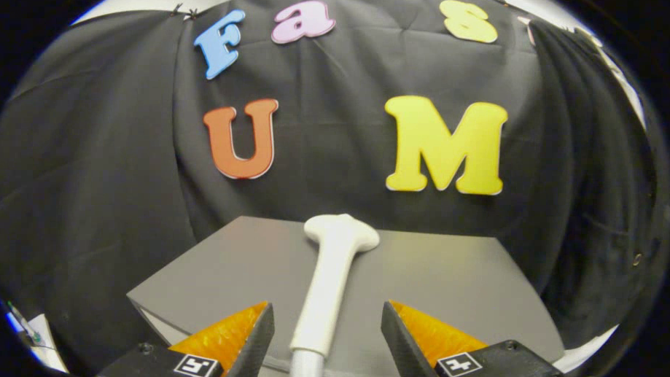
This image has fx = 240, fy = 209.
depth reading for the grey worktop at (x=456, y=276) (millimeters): 263
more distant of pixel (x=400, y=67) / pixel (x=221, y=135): pixel (x=221, y=135)
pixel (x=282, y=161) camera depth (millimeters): 709
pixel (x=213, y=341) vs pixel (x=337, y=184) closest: pixel (x=213, y=341)
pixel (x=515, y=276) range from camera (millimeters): 236
